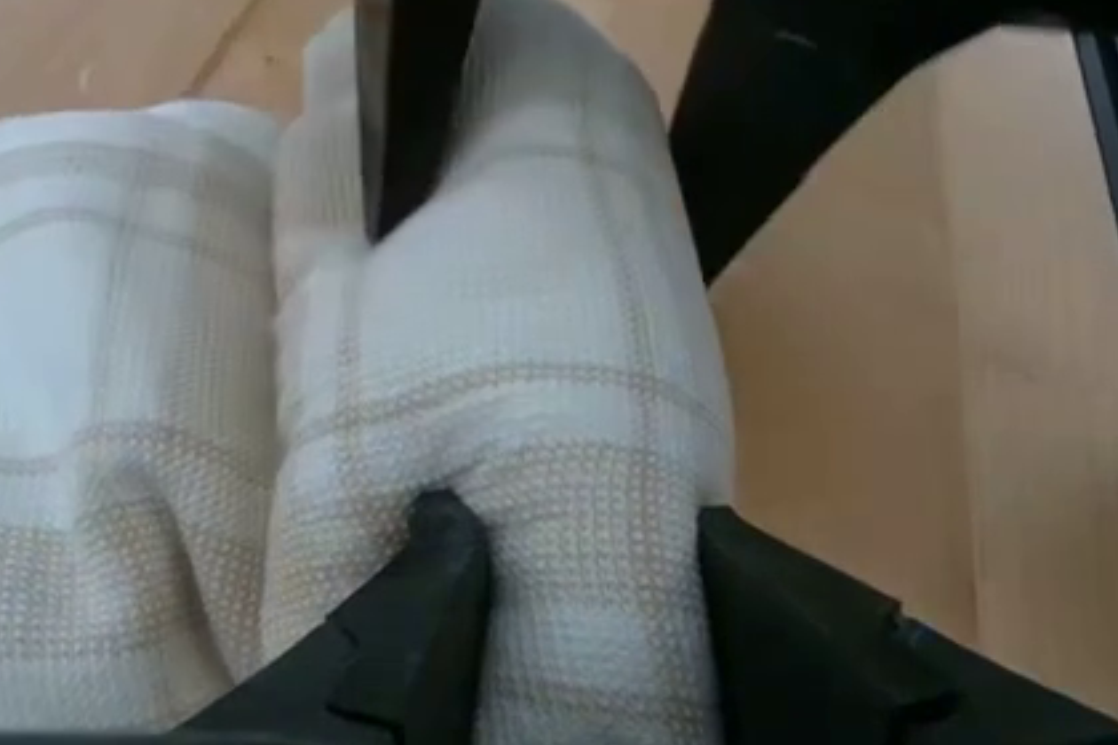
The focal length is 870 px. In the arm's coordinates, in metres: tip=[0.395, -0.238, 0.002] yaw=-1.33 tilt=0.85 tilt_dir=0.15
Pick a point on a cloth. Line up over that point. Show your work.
Cloth: pixel (499, 347)
Going straight down, the gripper lands at: (577, 560)
Gap right in the image ≈ -0.011 m
Gap up in the image ≈ 0.024 m
Image right, in the arm's axes = (cos(yaw), sin(yaw)) = (cos(-1.33), sin(-1.33)) = (0.238, -0.971)
Image up, in the arm's axes = (-sin(yaw), cos(yaw)) = (0.971, 0.238)
Move = gap right × image right + gap up × image up = -0.011 × (0.238, -0.971) + 0.024 × (0.971, 0.238) = (0.021, 0.016) m
New position = tip + move = (0.395, -0.238) + (0.021, 0.016) = (0.416, -0.222) m
Length of the move = √(0.021² + 0.016²) = 0.026 m
Lined up before the move (within 0.02 m)? 0.026 ≥ 0.02, so no
